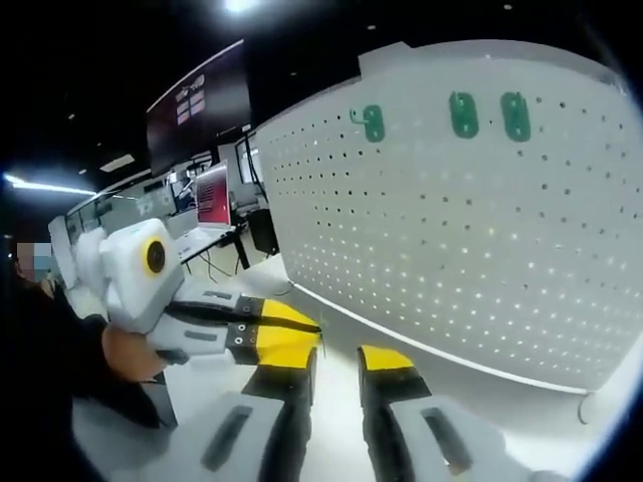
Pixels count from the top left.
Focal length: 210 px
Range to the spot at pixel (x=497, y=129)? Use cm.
~12.2 centimetres
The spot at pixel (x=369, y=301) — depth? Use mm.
~336 millimetres
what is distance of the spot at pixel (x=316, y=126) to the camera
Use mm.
~269 millimetres
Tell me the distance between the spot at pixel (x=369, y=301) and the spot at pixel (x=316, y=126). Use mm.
~284 millimetres
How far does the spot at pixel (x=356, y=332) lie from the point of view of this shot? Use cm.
~34.6 centimetres
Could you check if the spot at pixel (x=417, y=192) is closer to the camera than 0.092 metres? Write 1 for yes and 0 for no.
0
